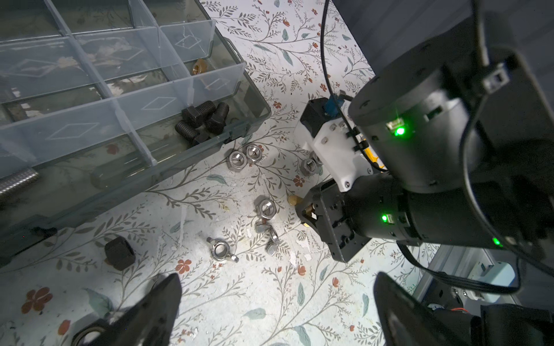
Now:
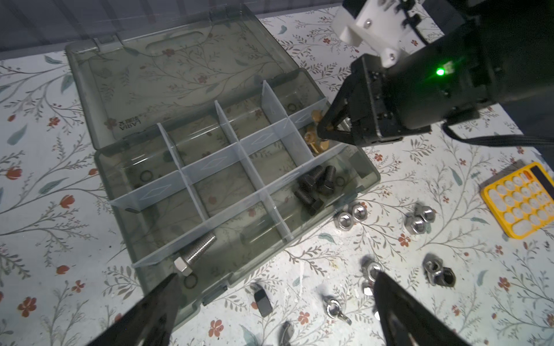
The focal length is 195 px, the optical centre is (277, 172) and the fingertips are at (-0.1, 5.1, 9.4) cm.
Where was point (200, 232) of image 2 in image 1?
[9, 167]
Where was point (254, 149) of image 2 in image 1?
[118, 72]
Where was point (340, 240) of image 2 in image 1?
[233, 181]
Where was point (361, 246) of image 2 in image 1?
[256, 187]
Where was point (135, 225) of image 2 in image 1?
out of view
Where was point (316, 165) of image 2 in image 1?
[205, 98]
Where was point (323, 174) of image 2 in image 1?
[213, 109]
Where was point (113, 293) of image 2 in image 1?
out of view
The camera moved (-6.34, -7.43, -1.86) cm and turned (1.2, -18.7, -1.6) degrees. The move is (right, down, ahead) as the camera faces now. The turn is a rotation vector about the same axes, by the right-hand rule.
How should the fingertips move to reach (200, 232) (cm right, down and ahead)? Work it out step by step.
Match in image 1: (9, 167)
Lens distortion: small
Without the rotation = (9, 167) rotated by (-1.2, 18.7, 1.6) degrees = (139, 167)
Parallax in y = 167 - 232 = -65 px
Pixels from centre = 167 - 172 = -5 px
Depth = (focal length * move down - pixels from centre * move ahead) / parallax = (195 * (-7.43) - (-5) * (-1.86)) / (-65) = (-1448.85 - 9.3) / (-65) = -1458.15 / (-65) = 22.4 cm
Right of the camera ≈ -8.9 cm
Down from the camera ≈ 6.5 cm
From the fingertips = (right, down, depth) - fingertips = (-8.9, 6.5, 22.4) - (-0.1, 5.1, 9.4) = (-8.8, 1.4, 13.0) cm
Between the fingers? no
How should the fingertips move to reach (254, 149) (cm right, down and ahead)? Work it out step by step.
Match in image 1: (118, 72)
Lens distortion: small
Without the rotation = (118, 72) rotated by (-1.2, 18.7, 1.6) degrees = (207, 91)
Parallax in y = 91 - 149 = -58 px
Pixels from centre = 91 - 172 = -81 px
Depth = (focal length * move down - pixels from centre * move ahead) / parallax = (195 * (-7.43) - (-81) * (-1.86)) / (-58) = (-1448.85 - 150.66) / (-58) = -1599.51 / (-58) = 27.6 cm
Right of the camera ≈ -3.3 cm
Down from the camera ≈ -3.1 cm
From the fingertips = (right, down, depth) - fingertips = (-3.3, -3.1, 27.6) - (-0.1, 5.1, 9.4) = (-3.2, -8.2, 18.2) cm
Between the fingers? no
